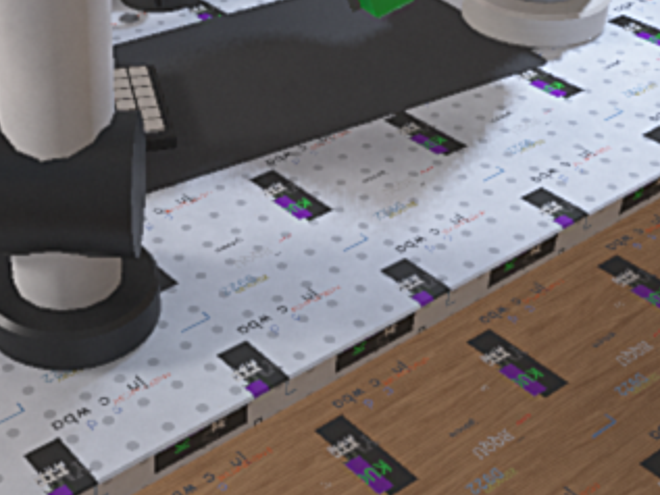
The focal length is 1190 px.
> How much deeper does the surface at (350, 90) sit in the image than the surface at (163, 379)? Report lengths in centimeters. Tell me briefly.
31.5 centimeters behind.
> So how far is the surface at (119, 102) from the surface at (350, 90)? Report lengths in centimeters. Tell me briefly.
approx 21.4 centimeters
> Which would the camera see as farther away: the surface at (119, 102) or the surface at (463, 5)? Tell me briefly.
Looks like the surface at (463, 5).
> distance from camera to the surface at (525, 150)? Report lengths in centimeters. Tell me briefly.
About 103.1 centimeters from the camera.
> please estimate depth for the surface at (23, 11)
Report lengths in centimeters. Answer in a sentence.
It's about 67.3 centimeters away.
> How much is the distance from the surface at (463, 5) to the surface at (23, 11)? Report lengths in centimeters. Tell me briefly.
63.5 centimeters
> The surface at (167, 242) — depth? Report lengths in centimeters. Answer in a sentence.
That's 90.2 centimeters.
